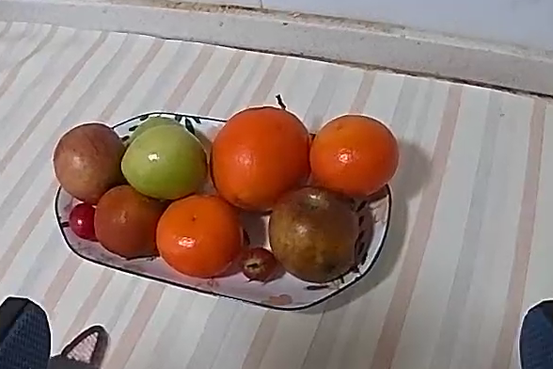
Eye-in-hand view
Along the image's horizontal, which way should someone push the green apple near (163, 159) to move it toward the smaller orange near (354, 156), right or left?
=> right
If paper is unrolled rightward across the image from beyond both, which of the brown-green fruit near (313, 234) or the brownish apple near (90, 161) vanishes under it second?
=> the brown-green fruit
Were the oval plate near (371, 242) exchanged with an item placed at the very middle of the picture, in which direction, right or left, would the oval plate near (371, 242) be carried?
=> left
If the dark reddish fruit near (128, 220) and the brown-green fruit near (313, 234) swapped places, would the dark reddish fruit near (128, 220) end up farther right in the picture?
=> yes
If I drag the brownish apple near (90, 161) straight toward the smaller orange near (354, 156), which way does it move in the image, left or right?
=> right
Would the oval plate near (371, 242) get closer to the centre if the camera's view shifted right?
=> yes
